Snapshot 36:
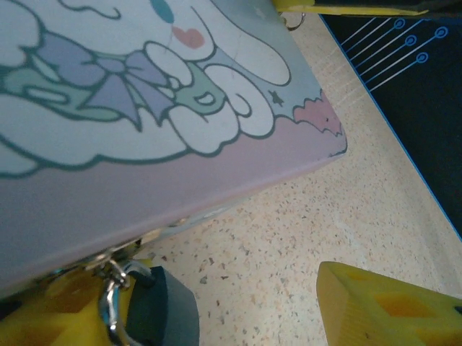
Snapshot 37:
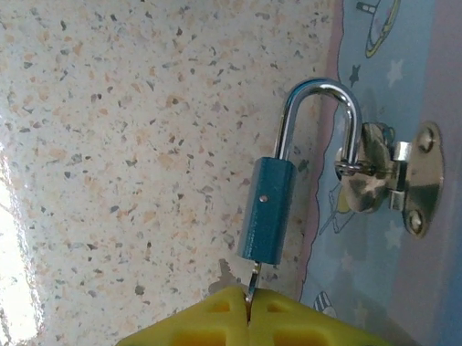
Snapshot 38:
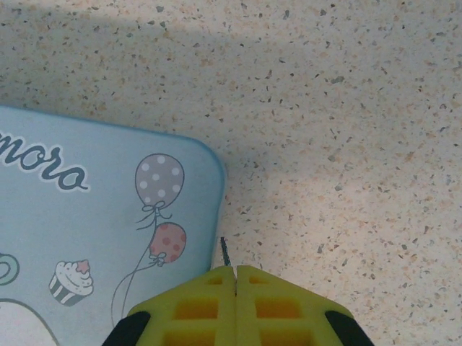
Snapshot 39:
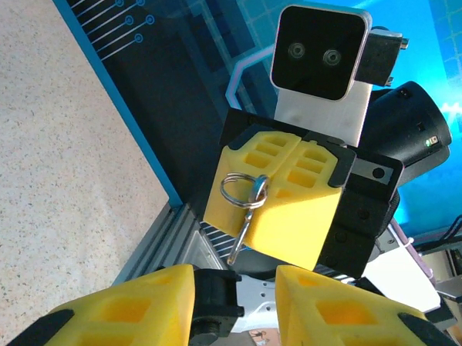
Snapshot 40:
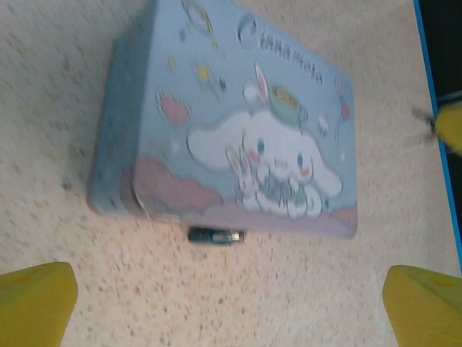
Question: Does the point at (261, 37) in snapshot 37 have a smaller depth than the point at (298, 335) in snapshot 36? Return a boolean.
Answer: True

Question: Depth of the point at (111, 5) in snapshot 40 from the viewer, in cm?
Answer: 20.8 centimeters.

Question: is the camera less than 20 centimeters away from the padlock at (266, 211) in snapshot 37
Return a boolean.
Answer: True

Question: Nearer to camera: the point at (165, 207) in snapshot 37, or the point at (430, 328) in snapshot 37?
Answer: The point at (430, 328) in snapshot 37.

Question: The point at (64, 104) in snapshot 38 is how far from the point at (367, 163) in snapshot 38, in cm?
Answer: 17.9 centimeters.

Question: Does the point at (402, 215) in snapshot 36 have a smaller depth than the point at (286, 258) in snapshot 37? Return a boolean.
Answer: False

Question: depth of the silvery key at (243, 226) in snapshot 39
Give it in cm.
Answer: 9.6 centimeters.

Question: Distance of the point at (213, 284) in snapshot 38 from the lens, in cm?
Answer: 7.8 centimeters.

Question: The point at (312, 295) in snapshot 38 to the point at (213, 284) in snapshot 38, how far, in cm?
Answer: 2.6 centimeters.

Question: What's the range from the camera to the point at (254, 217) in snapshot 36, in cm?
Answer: 16.4 centimeters.

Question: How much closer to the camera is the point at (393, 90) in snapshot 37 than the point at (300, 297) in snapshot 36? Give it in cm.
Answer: 7.9 centimeters.

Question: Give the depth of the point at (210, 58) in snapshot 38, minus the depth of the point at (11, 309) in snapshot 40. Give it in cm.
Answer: 9.3 centimeters.

